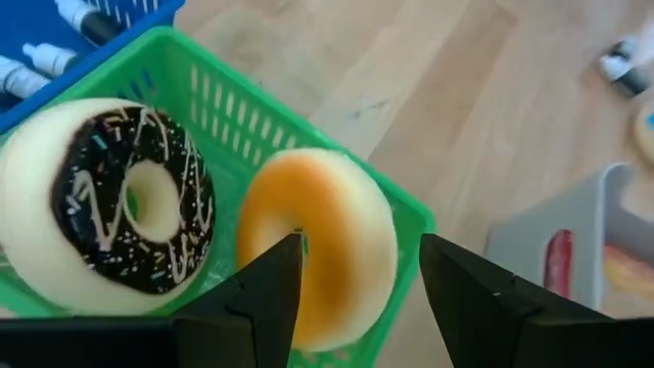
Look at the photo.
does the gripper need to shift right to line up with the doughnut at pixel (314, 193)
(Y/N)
N.
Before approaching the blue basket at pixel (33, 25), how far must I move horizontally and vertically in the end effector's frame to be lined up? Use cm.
Left by 17.5 cm, up by 7.8 cm.
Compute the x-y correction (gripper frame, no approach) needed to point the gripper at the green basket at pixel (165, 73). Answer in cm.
Left by 8.8 cm, up by 5.3 cm.
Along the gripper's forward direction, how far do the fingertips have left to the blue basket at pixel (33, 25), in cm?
Roughly 10.5 cm.
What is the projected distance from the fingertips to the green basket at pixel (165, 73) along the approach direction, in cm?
Roughly 6.7 cm.
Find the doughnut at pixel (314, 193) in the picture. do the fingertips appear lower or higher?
Lower.
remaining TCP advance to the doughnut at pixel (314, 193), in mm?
Roughly 12 mm.
